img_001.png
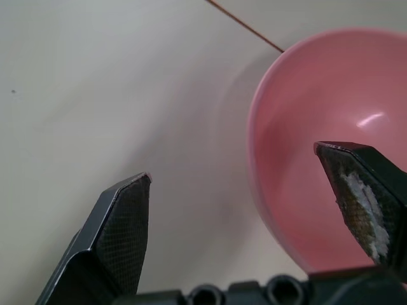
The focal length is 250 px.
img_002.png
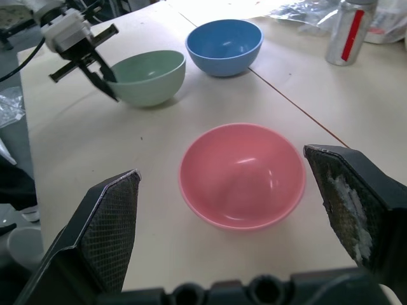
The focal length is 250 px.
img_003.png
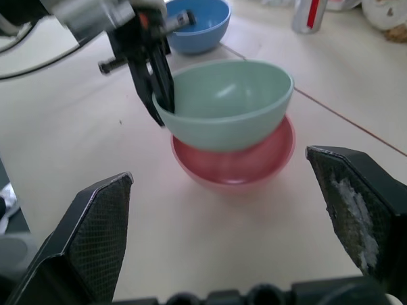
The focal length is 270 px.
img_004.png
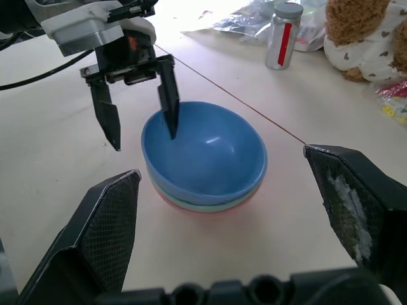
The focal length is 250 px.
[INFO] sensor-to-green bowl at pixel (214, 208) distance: 22.0 cm
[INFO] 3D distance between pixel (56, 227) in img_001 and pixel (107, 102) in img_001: 7.4 cm
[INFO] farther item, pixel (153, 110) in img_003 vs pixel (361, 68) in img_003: pixel (361, 68) in img_003
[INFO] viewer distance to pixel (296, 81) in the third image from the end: 41.8 cm
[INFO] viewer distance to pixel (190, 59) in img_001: 16.9 cm
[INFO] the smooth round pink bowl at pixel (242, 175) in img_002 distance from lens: 29.8 cm
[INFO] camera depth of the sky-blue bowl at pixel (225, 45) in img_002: 49.9 cm
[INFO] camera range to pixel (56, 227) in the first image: 12.7 cm
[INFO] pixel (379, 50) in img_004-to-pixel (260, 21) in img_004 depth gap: 12.0 cm
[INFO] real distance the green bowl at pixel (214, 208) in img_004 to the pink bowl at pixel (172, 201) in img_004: 3.8 cm
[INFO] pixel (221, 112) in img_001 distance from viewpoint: 16.3 cm
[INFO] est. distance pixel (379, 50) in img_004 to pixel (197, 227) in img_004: 40.1 cm
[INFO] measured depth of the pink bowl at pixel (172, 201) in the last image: 22.6 cm
